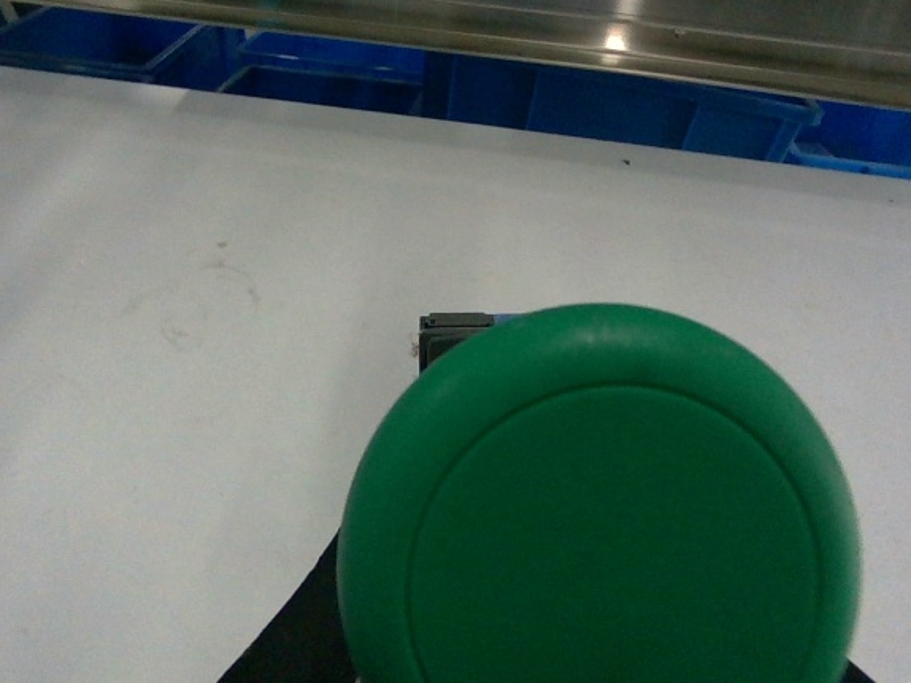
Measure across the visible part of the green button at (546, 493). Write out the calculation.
Actual size ≈ 5.7 cm
Edge pixels: (349, 493), (851, 493)
Apparent size = 851 - 349 = 502 px
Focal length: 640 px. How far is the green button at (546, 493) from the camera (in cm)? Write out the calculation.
Distance from the camera = focal length * actual size / apparent size = 640 * 5.7 / 502 = 7.3 cm
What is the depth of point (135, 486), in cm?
31.1
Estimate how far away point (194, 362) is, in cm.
36.0
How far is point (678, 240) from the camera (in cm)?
44.8
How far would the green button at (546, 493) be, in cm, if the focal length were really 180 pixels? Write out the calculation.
Distance from the camera = focal length * actual size / apparent size = 180 * 5.7 / 502 = 2.0 cm
